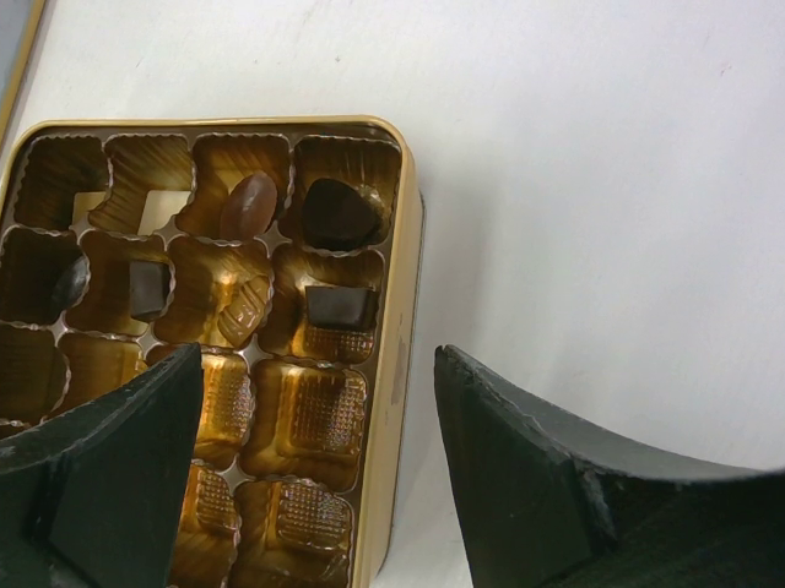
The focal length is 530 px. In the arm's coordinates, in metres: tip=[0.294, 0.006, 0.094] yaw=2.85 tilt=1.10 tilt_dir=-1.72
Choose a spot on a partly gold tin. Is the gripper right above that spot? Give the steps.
Partly gold tin: pixel (117, 186)
Spot straight below the gripper: (347, 365)
Error right in the image ≈ -0.103 m
Error up in the image ≈ 0.080 m
Image right, in the arm's axes = (cos(yaw), sin(yaw)) = (cos(2.85), sin(2.85)) = (-0.958, 0.287)
Image up, in the arm's axes = (-sin(yaw), cos(yaw)) = (-0.287, -0.958)
Move = error right × image right + error up × image up = -0.103 × (-0.958, 0.287) + 0.080 × (-0.287, -0.958) = (0.076, -0.106) m
Target = tip + move = (0.294, 0.006) + (0.076, -0.106) = (0.370, -0.100) m
Distance to move = √(0.076² + (-0.106)²) = 0.130 m
Lined up (within 0.02 m)? 0.130 ≥ 0.02, so no
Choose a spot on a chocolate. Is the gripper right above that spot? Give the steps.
Chocolate: pixel (341, 306)
Spot straight below the gripper: (347, 365)
Error right in the image ≈ -0.005 m
Error up in the image ≈ 0.024 m
Image right, in the arm's axes = (cos(yaw), sin(yaw)) = (cos(2.85), sin(2.85)) = (-0.958, 0.287)
Image up, in the arm's axes = (-sin(yaw), cos(yaw)) = (-0.287, -0.958)
Move = error right × image right + error up × image up = -0.005 × (-0.958, 0.287) + 0.024 × (-0.287, -0.958) = (-0.002, -0.024) m
Target = tip + move = (0.294, 0.006) + (-0.002, -0.024) = (0.292, -0.018) m
Distance to move = √((-0.002)² + (-0.024)²) = 0.024 m
Lined up (within 0.02 m)? 0.024 ≥ 0.02, so no
